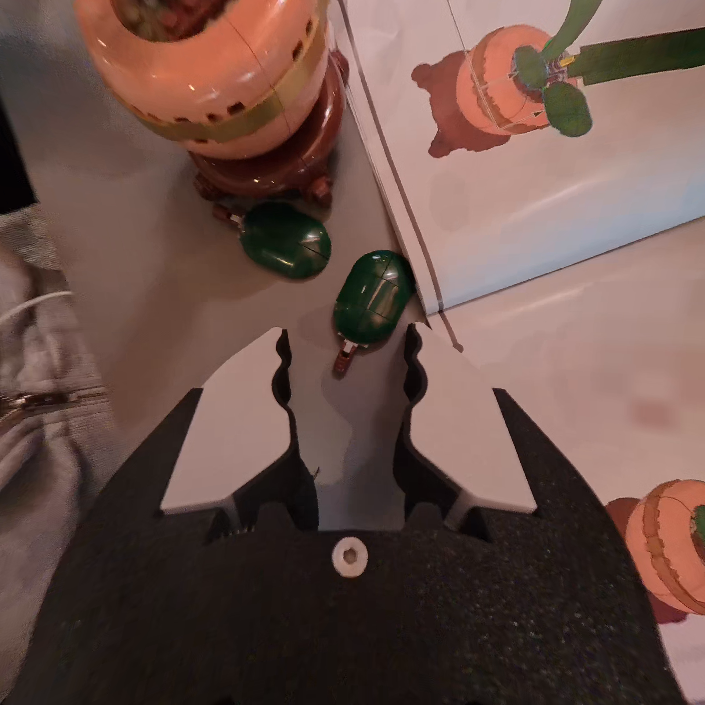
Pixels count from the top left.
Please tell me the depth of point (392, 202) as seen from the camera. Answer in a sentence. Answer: Relative to the camera, point (392, 202) sits at a depth of 14.6cm.
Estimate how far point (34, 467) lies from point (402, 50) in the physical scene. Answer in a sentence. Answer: As the crow flies, point (402, 50) to point (34, 467) is 28.2cm.
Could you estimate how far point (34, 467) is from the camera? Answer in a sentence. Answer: The estimated depth of point (34, 467) from the camera is 15.1cm.
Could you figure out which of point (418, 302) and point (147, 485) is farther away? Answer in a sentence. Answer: For point (418, 302) versus point (147, 485), the deeper object is point (418, 302).
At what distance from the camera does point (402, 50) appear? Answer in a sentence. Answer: The estimated depth of point (402, 50) from the camera is 14.9cm.
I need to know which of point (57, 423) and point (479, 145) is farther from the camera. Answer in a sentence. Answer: Of point (57, 423) and point (479, 145), the more remote from the camera is point (57, 423).
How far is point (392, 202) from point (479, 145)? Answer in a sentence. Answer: In the real scene, point (392, 202) and point (479, 145) are separated by 4.8cm, point to point.
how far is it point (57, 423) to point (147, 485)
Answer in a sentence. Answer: The real-world distance between point (57, 423) and point (147, 485) is approximately 15.8cm.
